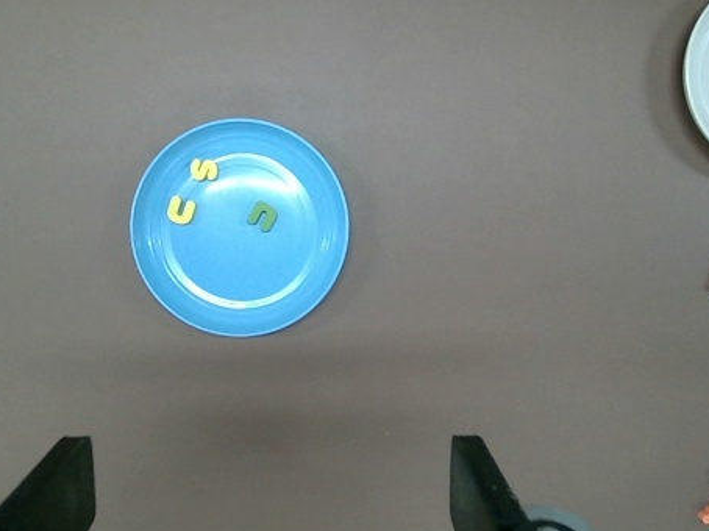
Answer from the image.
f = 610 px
I need the approach-axis distance from the fingertips to the blue plate near (239, 213).
A. 89 centimetres B. 194 centimetres C. 41 centimetres
=> C
What's the left-right separation from the fingertips to the blue plate near (239, 213)?
A. right: 6 centimetres B. left: 6 centimetres
=> B
